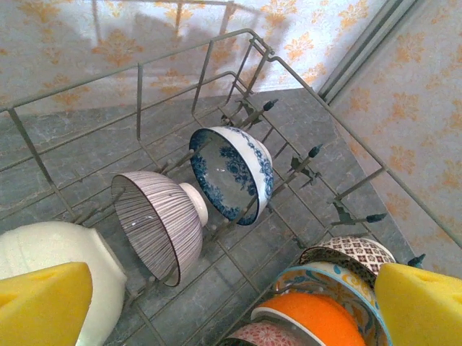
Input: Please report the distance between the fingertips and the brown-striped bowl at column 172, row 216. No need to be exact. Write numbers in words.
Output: one hundred twenty-eight millimetres
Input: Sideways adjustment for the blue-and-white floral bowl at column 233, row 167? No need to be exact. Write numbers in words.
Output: one millimetre to the left
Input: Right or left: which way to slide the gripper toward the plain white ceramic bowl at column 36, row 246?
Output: left
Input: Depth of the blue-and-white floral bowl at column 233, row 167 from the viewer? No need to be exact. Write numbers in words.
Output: three hundred forty-six millimetres
